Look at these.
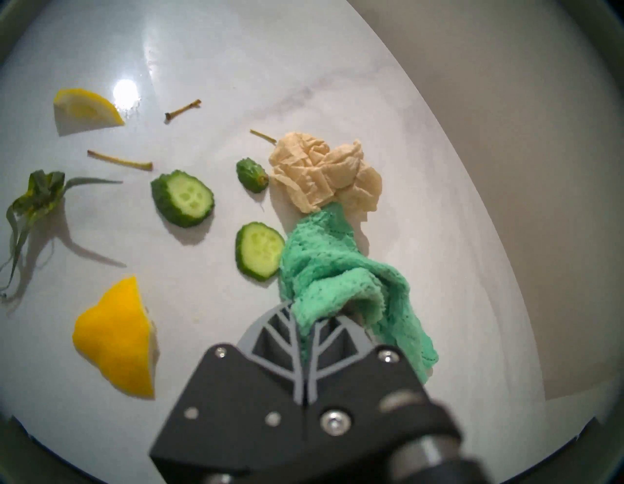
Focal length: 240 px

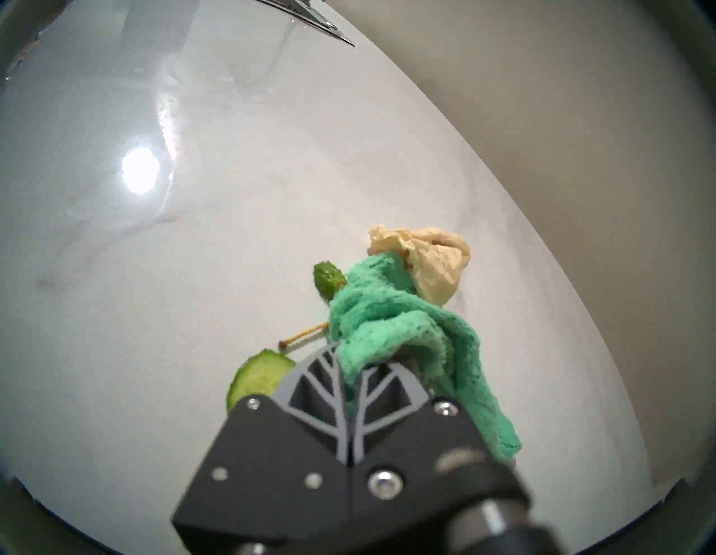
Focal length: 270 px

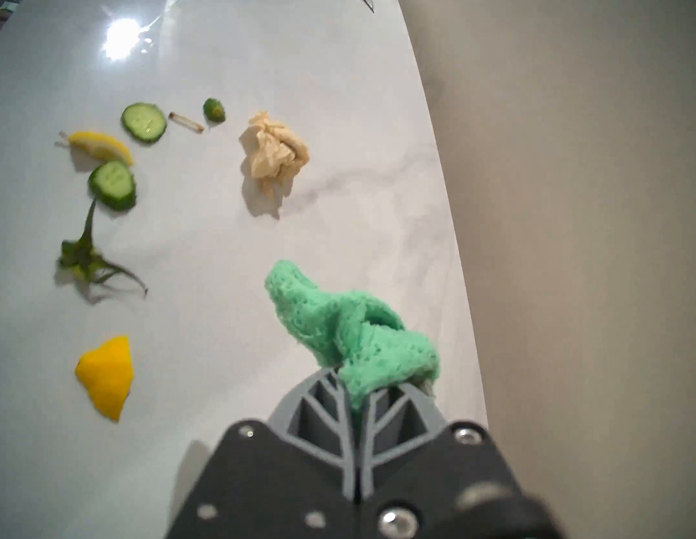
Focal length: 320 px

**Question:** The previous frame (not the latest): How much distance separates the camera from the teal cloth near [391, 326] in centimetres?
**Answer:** About 10.0 cm

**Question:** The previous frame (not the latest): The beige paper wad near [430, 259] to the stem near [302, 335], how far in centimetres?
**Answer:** About 7.9 cm

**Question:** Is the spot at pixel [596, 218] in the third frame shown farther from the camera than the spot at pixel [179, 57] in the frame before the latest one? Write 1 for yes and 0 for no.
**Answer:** 1

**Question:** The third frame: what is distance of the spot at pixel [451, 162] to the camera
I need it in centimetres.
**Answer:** About 98.8 cm

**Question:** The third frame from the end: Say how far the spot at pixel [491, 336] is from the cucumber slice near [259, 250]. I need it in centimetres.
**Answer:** About 35.0 cm

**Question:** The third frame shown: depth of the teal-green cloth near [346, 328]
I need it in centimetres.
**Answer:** About 11.0 cm

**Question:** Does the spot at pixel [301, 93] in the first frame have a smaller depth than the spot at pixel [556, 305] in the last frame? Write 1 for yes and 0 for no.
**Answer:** 1

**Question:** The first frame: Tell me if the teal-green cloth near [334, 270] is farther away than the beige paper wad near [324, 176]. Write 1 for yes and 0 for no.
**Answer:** 0

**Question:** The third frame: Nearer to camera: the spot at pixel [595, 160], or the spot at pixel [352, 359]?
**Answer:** The spot at pixel [352, 359]

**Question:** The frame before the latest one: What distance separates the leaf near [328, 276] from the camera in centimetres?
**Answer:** About 13.5 cm

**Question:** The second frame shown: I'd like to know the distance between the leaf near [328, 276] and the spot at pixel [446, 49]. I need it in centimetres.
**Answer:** About 106.0 cm

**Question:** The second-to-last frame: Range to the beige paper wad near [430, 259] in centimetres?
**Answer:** About 14.7 cm

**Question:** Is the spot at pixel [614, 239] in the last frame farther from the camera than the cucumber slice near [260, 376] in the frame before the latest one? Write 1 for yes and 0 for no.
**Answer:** 1

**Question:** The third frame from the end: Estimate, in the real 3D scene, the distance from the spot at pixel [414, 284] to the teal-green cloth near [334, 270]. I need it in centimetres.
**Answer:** About 12.8 cm

